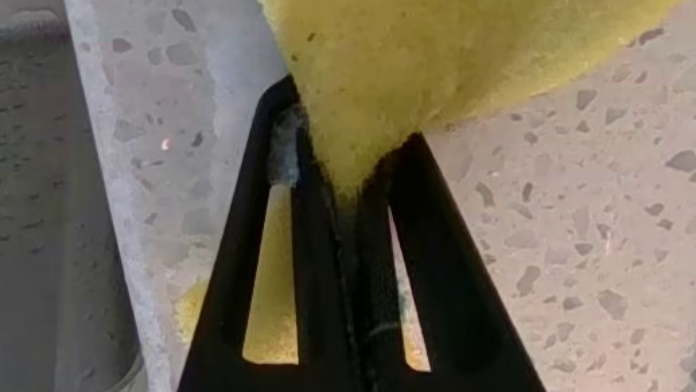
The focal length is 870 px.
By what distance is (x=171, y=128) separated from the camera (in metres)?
0.138

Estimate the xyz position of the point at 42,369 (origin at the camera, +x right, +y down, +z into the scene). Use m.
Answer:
(-0.066, 0.037, 0.184)

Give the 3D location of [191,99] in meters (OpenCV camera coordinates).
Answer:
(-0.025, -0.016, 0.136)

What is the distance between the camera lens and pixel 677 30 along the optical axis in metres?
0.150

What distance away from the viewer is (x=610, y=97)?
0.155 metres

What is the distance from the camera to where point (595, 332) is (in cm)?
17.7

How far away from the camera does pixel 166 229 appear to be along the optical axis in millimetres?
143

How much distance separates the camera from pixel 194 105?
0.448 feet

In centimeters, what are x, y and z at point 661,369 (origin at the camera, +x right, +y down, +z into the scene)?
(6.2, 3.4, 18.5)

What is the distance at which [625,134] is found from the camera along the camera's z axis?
159mm

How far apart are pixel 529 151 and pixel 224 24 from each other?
0.193 feet

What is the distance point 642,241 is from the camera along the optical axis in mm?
169

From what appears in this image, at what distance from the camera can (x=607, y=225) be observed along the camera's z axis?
0.166m
